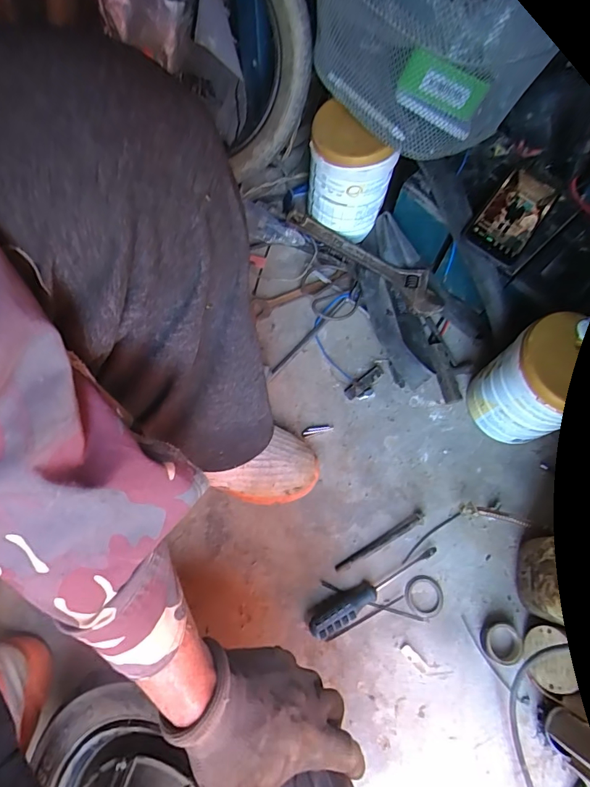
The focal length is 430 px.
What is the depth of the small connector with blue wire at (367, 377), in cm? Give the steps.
Edge pixels: (334, 298), (369, 398)
Actual size parallel to the image plane ≈ 16.5 cm
Size in the image = √((369 − 334)² + (398 − 298)²) = 106 px
Depth = focal length × actual size / size in the image = 430 × 16.5 / 106 = 66.9 cm
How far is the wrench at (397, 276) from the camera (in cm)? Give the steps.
Edge pixels: (295, 209), (440, 312)
Actual size parallel to the image plane ≈ 28.9 cm
Size in the image = √((440 − 295)² + (312 − 209)²) = 178 px
Depth = focal length × actual size / size in the image = 430 × 28.9 / 178 = 69.8 cm
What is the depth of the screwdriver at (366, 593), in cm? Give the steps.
Edge pixels: (309, 630), (436, 552)
Actual size parallel to the image plane ≈ 19.1 cm
Size in the image = √((436 − 309)² + (630 − 552)²) = 149 px
Depth = focal length × actual size / size in the image = 430 × 19.1 / 149 = 55.1 cm
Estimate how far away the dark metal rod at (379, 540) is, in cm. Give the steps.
Edge pixels: (337, 571), (423, 513)
Actual size parallel to the image plane ≈ 14.1 cm
Size in the image = √((423 − 337)² + (571 − 513)²) = 104 px
Depth = focal length × actual size / size in the image = 430 × 14.1 / 104 = 58.3 cm
